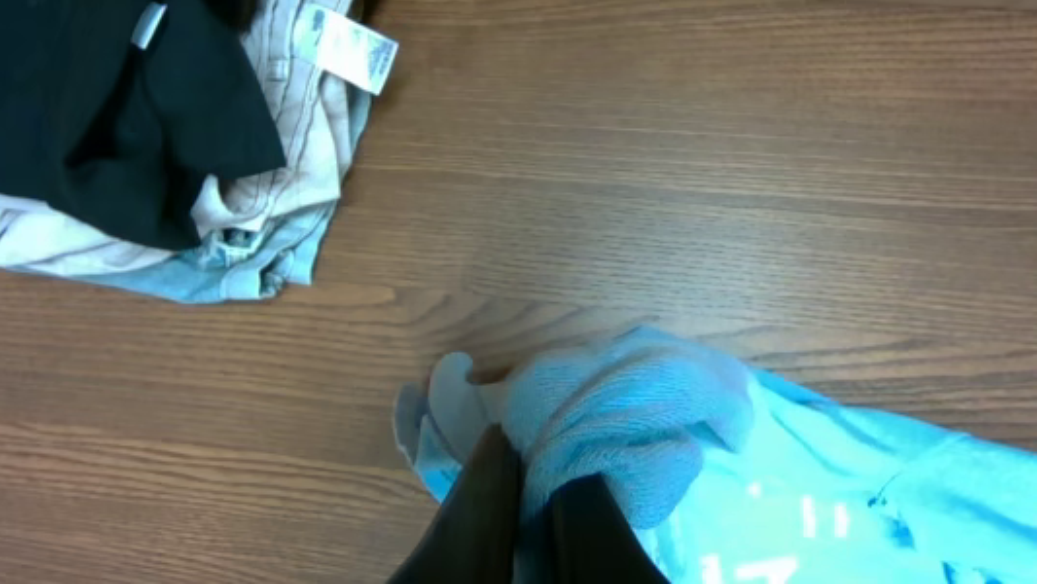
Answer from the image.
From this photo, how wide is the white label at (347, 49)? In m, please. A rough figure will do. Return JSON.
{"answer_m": 0.04}

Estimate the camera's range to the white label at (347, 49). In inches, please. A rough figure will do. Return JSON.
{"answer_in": 16}

